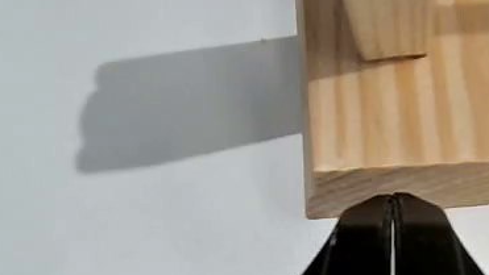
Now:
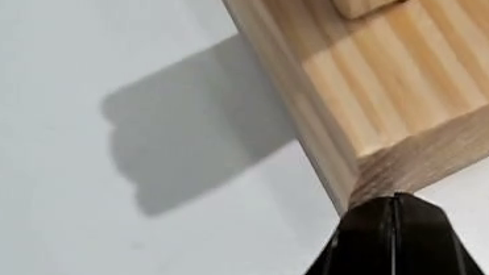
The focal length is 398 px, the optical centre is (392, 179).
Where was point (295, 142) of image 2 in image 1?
hidden
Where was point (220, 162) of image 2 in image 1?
out of view
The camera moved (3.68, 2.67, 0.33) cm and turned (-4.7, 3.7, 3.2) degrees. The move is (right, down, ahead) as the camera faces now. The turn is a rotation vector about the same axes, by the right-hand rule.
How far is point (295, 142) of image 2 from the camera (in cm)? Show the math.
In image 1: hidden, so can't triangulate
Depth by eye: about 12.0 cm
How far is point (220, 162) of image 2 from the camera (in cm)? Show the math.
In image 1: out of view, so can't triangulate
Depth by eye: about 11.5 cm
